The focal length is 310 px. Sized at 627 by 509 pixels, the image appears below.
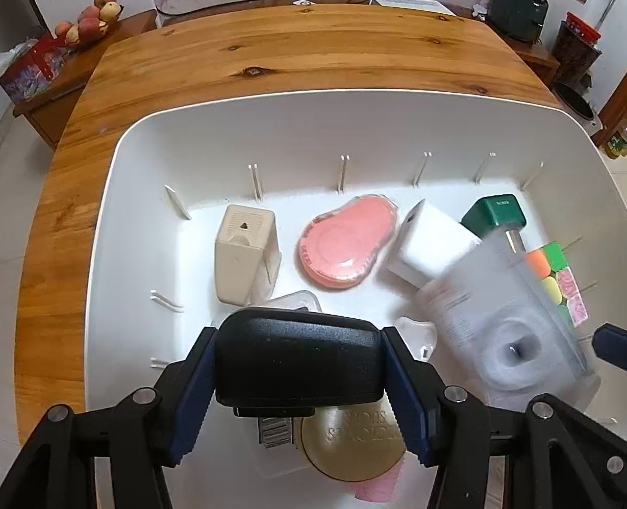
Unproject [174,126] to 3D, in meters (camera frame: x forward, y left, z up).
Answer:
(0.149, 0.075, 0.070)

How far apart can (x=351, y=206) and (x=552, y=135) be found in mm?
177

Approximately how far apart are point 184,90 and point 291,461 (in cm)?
34.1

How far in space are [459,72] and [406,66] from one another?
0.074 metres

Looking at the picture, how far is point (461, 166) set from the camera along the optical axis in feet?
0.709

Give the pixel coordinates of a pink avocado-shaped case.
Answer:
[347,244]

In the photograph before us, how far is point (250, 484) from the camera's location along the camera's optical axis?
0.145 m

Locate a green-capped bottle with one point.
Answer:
[494,213]

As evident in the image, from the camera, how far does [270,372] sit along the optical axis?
9.8 centimetres

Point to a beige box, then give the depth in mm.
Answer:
(244, 248), 141 mm

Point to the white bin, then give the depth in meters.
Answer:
[244,127], 0.161 meters

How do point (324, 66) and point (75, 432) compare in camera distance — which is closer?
point (75, 432)

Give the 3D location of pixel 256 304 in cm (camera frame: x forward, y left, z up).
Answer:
(15.8, 2.9, -2.6)

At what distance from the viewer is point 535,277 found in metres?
0.139

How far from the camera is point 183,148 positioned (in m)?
0.164

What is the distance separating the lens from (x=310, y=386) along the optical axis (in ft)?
0.324

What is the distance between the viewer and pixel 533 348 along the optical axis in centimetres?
12.3

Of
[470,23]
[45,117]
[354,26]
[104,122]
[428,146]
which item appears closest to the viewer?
[428,146]

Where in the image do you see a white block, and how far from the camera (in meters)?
[428, 244], 0.179 meters

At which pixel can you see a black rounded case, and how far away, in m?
[296,361], 0.100 m

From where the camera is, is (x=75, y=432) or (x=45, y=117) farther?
(x=45, y=117)

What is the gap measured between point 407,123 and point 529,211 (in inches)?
5.80

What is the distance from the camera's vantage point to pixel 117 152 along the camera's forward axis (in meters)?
0.129
